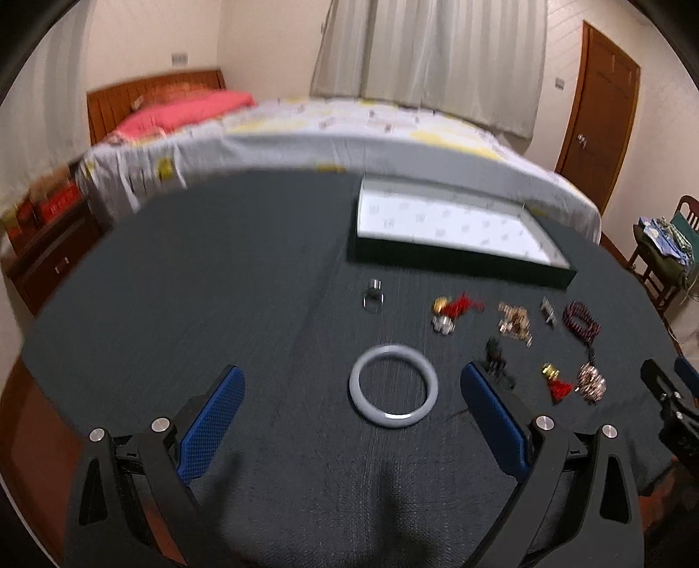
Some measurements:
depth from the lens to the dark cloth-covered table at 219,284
It's about 26.7 cm away.
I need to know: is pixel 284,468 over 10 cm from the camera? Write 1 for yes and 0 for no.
1
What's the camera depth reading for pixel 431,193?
Close to 44.8 cm.
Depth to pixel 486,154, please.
I'd say 57.8 cm.
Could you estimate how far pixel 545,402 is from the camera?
Roughly 18.6 cm from the viewpoint.
